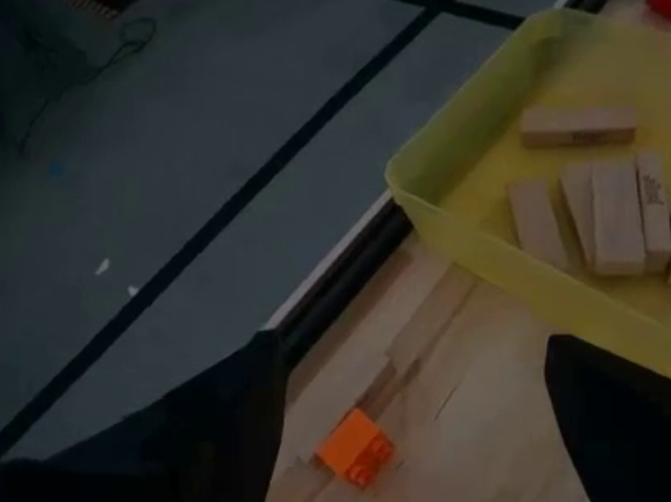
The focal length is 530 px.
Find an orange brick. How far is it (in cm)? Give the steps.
Location: (354, 452)
Endpoints: (338, 472), (377, 426)
Apparent span = √((377 − 338)² + (472 − 426)²) = 60 px
Physical span ≈ 3.1 cm
Distance from the camera = focal length × physical span ÷ apparent span = 530 × 3.1 ÷ 60 = 27.4 cm
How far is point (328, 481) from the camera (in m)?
0.300
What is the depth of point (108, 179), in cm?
190.9
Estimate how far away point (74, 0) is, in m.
2.751
